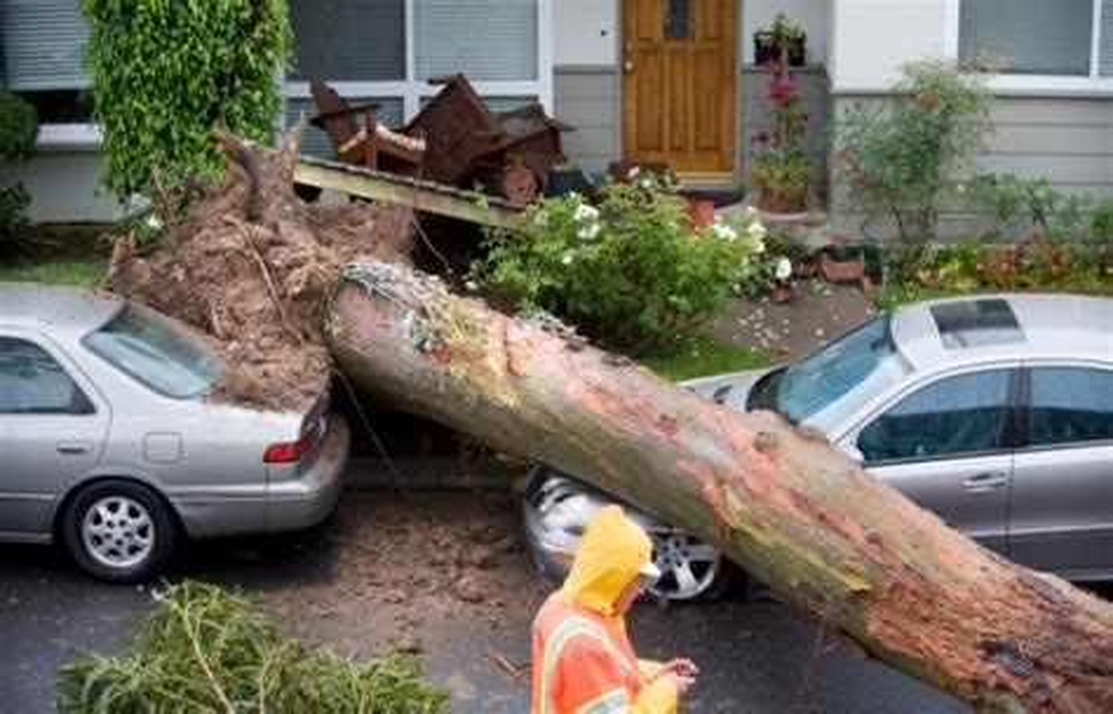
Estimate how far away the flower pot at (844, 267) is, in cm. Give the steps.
Edges: (817, 267), (865, 267)
True size: about 36.9 cm
Apparent size = 865 - 817 = 48 px
Focal length: about 2030 px
Depth = focal length * true size / apparent size = 2030 * 36.9 / 48 = 1560.6 cm
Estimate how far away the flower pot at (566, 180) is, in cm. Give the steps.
Edges: (545, 185), (594, 186)
True size: about 36.6 cm
Apparent size = sqrt((594 - 545)^2 + (186 - 185)^2) = 49 px
Depth = focal length * true size / apparent size = 2030 * 36.6 / 49 = 1516.3 cm
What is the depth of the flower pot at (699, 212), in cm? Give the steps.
Edges: (697, 198), (697, 231)
True size: about 24.6 cm
Apparent size = 231 - 198 = 33 px
Depth = focal length * true size / apparent size = 2030 * 24.6 / 33 = 1513.3 cm
